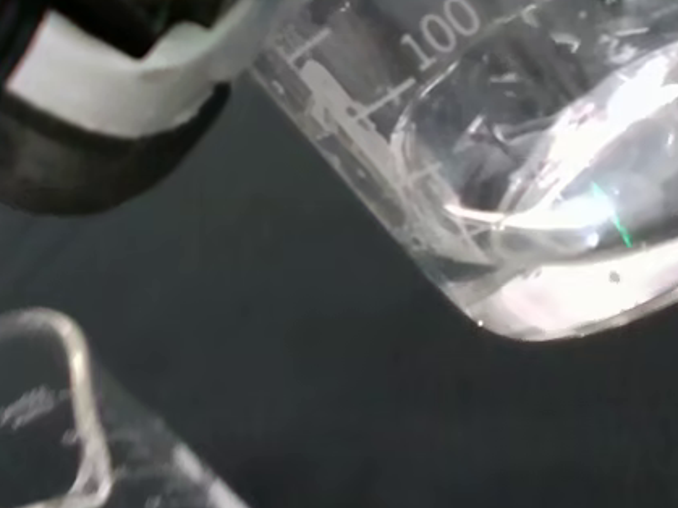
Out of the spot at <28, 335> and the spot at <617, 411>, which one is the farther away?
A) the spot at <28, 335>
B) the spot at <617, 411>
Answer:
A
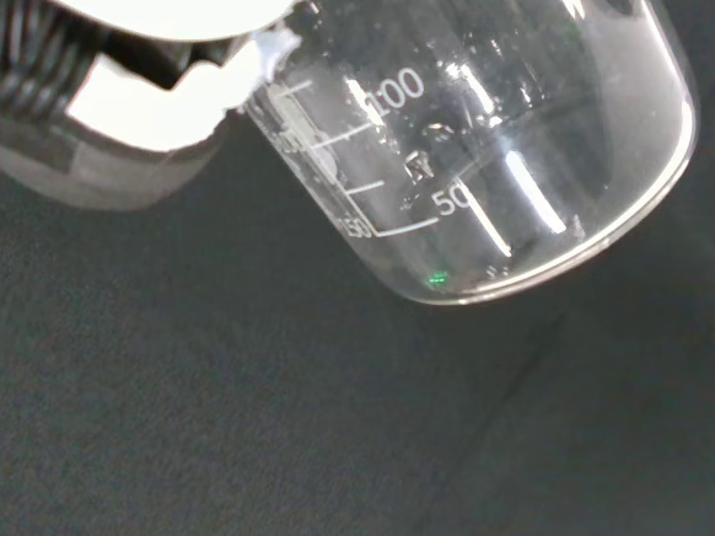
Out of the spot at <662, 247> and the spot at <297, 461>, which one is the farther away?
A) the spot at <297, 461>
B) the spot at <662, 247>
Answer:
B
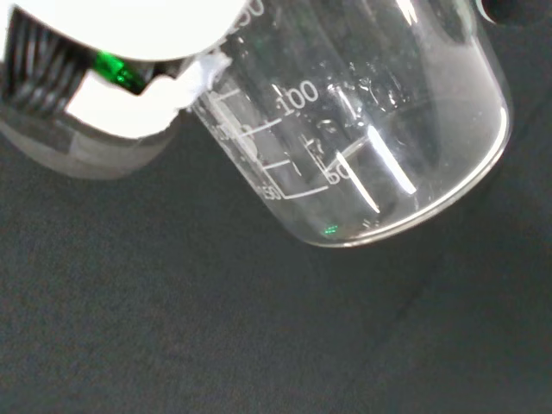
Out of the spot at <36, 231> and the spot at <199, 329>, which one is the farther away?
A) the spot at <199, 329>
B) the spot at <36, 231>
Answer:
A
